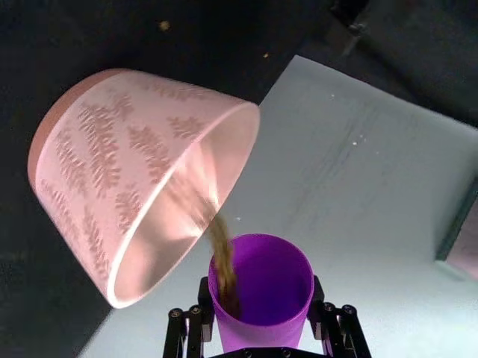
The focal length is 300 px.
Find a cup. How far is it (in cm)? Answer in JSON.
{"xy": [261, 287], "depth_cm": 16.9}
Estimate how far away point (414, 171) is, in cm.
72.8
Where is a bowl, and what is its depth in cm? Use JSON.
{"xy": [143, 172], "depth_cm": 11.3}
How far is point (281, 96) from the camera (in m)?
0.79
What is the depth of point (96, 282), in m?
0.13
